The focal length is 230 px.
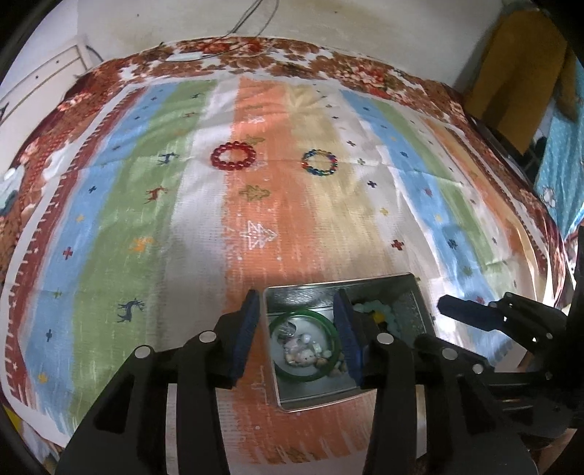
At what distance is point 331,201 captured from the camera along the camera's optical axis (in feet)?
1.031

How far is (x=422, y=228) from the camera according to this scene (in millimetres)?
323

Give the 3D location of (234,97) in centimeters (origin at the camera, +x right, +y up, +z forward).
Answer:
(-14.6, 34.3, 44.1)

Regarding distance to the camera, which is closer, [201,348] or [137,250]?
[201,348]

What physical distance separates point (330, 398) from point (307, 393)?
3.1 centimetres

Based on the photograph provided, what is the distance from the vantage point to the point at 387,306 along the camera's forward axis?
0.723ft

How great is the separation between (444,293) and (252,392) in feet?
0.879

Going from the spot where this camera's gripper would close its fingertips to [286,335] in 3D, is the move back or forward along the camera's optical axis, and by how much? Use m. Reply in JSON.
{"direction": "forward", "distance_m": 0.070}

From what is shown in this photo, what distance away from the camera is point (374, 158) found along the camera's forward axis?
1.297 ft

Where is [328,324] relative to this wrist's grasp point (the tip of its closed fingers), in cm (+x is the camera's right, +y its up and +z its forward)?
(3.3, -4.9, 8.3)

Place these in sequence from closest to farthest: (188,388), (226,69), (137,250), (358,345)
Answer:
(188,388)
(358,345)
(137,250)
(226,69)

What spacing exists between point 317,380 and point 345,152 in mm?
368

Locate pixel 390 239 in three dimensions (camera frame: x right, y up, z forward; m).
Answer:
(0.134, 0.003, 0.299)

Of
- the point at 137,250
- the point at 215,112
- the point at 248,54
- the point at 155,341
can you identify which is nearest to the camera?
the point at 155,341

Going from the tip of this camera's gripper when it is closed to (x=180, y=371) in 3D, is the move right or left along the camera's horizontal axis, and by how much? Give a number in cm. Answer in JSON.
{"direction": "left", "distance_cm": 3.6}

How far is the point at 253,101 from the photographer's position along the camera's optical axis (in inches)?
17.46

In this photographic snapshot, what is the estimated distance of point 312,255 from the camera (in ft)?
0.850

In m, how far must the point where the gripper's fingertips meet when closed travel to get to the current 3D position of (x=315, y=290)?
0.045

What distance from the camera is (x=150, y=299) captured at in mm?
184

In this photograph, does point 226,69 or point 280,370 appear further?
point 226,69

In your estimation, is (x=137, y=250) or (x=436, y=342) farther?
(x=137, y=250)

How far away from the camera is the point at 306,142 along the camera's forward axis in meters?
0.382

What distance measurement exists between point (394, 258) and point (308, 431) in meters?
0.232

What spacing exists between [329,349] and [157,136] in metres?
0.435

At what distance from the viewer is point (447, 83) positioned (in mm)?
845

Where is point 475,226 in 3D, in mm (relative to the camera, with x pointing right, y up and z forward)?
(390, 32, 374)

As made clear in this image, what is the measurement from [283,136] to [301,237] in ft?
0.726
